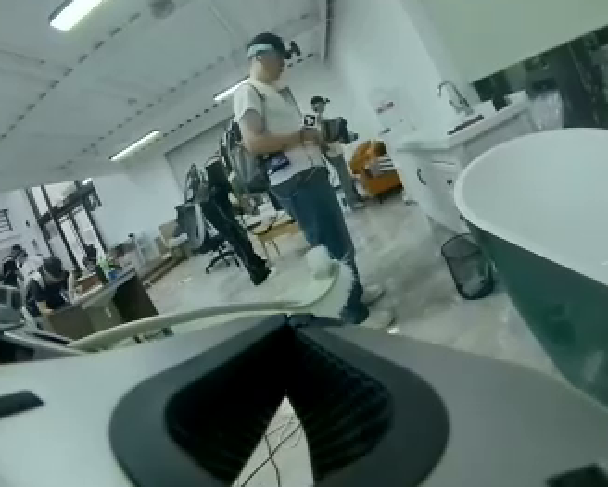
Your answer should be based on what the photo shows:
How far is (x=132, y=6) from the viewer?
166.1 centimetres

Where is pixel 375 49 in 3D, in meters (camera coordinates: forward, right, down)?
(2.474, 0.804, -2.021)

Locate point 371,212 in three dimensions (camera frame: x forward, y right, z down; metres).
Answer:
(3.481, 0.851, -0.378)

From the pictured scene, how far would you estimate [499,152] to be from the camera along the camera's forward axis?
1007mm

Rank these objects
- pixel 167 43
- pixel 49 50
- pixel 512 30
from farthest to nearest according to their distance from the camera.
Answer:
pixel 167 43, pixel 49 50, pixel 512 30

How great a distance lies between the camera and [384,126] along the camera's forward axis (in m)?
2.820

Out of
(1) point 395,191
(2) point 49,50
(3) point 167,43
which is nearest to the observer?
(2) point 49,50

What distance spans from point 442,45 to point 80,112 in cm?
427.3

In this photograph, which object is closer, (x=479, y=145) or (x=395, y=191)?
(x=479, y=145)

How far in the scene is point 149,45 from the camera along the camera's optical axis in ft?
7.599

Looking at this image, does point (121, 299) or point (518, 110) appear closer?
point (518, 110)

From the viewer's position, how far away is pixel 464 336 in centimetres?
119.2

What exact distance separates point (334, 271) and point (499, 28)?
170.8 cm

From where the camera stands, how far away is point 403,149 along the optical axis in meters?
1.838

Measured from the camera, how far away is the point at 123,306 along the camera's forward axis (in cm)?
263.4

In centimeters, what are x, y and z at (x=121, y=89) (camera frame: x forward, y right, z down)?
(290.9, -245.8, -195.8)

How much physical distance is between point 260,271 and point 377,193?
73.89 inches

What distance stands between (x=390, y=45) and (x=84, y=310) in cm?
343.9

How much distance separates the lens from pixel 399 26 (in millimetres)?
1755

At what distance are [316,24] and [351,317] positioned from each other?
13.557ft

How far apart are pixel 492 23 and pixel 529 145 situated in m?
0.809

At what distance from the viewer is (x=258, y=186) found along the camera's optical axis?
136.0 centimetres
